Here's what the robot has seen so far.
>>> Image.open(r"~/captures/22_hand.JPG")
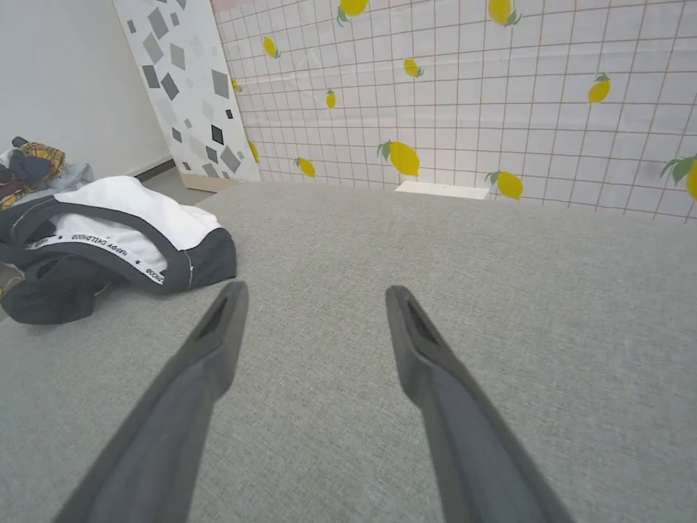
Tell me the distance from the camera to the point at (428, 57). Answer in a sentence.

In camera coordinates, the point at (428, 57) has a depth of 79.1 centimeters.

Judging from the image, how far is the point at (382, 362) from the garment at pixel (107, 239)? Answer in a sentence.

The garment at pixel (107, 239) lies at a distance from the point at (382, 362) of about 26.2 centimeters.

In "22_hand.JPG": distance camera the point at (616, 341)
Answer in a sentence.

Judging by eye, the point at (616, 341) is 21.4 centimeters from the camera.

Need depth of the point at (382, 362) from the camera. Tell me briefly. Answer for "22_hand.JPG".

The point at (382, 362) is at a depth of 21.9 centimeters.

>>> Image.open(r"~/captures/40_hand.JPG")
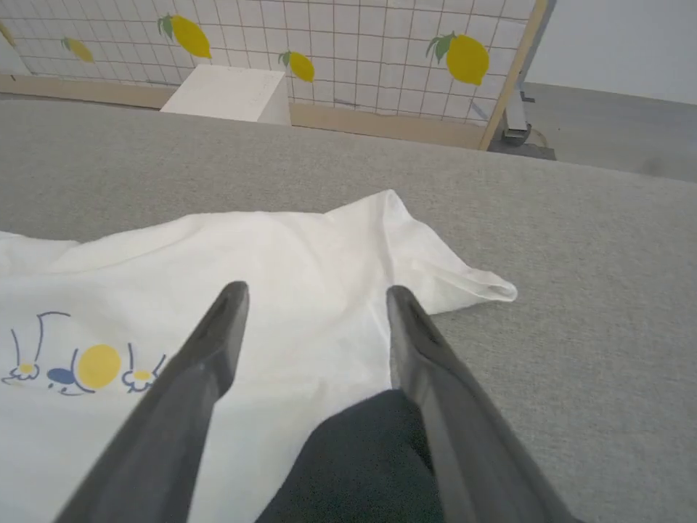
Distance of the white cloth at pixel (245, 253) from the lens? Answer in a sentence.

From the lens, the white cloth at pixel (245, 253) is about 21.3 centimeters away.

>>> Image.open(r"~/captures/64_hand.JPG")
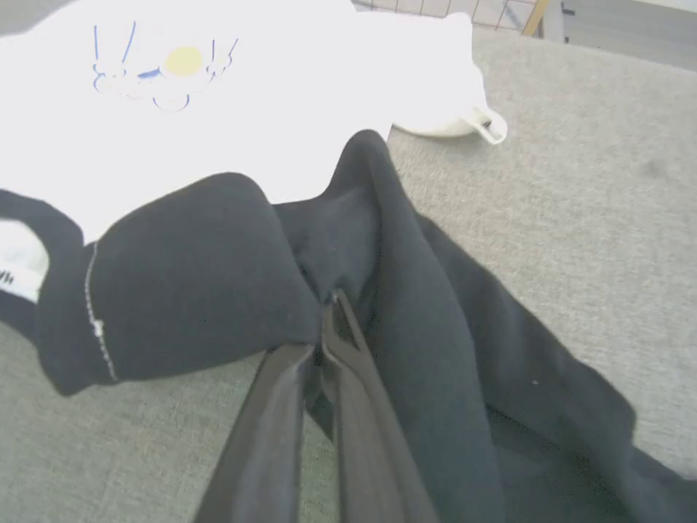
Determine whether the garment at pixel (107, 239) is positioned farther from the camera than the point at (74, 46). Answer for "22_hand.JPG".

no

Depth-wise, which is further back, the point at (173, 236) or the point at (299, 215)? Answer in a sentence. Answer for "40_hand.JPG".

Comparing how far the point at (173, 236) and the point at (299, 215) are from the camera, the farther is the point at (299, 215).

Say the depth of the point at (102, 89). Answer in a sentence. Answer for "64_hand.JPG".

The range from the camera to the point at (102, 89) is 18.5 centimeters.

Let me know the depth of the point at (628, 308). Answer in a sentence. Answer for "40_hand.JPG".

The point at (628, 308) lies at roughly 23.5 centimeters from the camera.

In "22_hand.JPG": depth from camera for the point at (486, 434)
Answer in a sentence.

From where the picture was taken, the point at (486, 434) is about 6.7 centimeters away.

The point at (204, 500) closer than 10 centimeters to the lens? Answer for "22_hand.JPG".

no

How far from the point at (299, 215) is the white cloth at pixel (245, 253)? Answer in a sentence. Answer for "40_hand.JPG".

As the crow flies, the white cloth at pixel (245, 253) to the point at (299, 215) is 5.1 centimeters.

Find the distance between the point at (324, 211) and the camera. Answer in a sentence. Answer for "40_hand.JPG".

Relative to the camera, the point at (324, 211) sits at a depth of 26.6 centimeters.

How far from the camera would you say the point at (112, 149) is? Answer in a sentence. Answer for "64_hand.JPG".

The point at (112, 149) appears at a camera distance of 17.0 centimeters.

